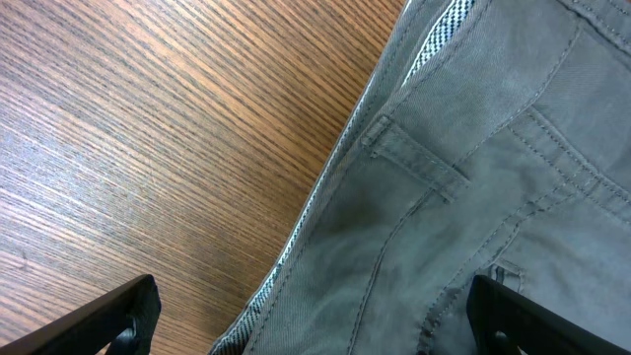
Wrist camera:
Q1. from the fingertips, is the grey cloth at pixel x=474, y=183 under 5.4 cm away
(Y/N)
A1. N

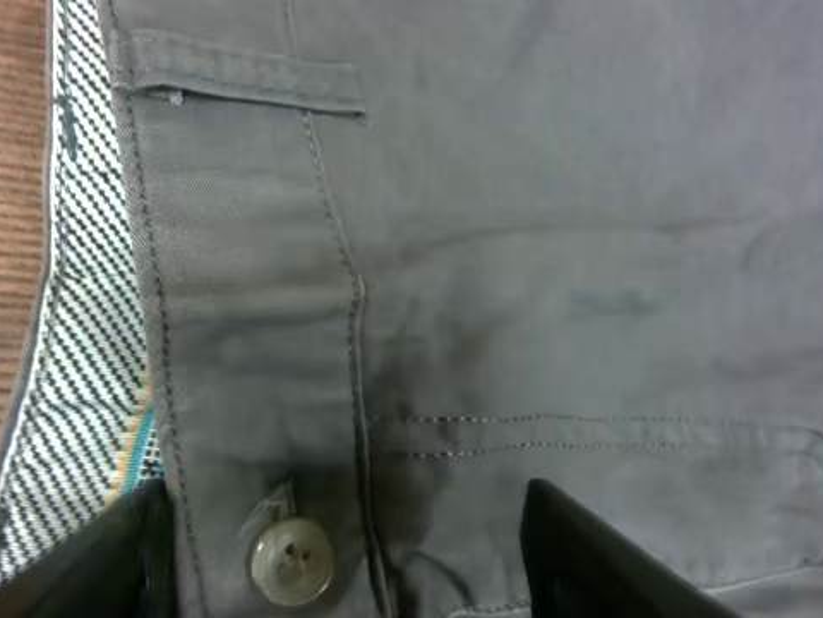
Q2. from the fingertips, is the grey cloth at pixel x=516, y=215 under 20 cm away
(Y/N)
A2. Y

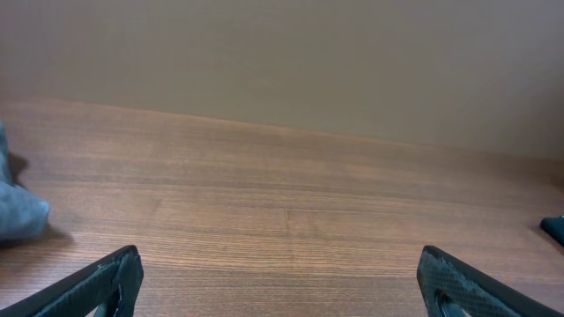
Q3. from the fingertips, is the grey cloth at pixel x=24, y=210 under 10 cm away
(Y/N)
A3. N

